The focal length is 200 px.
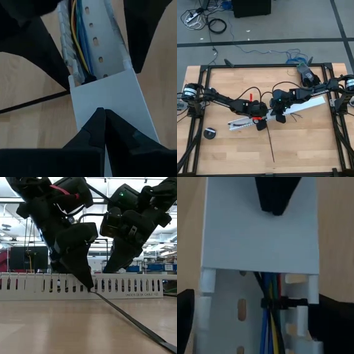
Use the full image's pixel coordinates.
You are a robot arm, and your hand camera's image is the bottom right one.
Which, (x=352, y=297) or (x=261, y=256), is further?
(x=352, y=297)

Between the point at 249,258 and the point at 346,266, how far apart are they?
0.336 ft

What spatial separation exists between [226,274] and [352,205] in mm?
120

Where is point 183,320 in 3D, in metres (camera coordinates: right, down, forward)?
(-0.035, 0.023, 0.081)

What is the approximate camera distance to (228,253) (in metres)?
0.077

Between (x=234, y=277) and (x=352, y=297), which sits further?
(x=352, y=297)

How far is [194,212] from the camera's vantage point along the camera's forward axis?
5.25 inches

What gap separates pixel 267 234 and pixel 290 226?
1.1cm

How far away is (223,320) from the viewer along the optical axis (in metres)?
0.107

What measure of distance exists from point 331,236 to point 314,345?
0.096 meters

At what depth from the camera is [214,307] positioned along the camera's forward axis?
0.106m

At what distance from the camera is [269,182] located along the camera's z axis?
76 millimetres

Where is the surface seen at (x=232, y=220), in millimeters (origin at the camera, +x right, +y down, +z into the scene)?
(-13, -18, 79)

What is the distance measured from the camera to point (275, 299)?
0.326ft

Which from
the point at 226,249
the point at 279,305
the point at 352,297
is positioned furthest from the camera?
the point at 352,297

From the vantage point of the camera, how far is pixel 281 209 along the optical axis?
0.083 meters

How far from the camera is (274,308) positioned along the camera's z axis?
0.100 meters
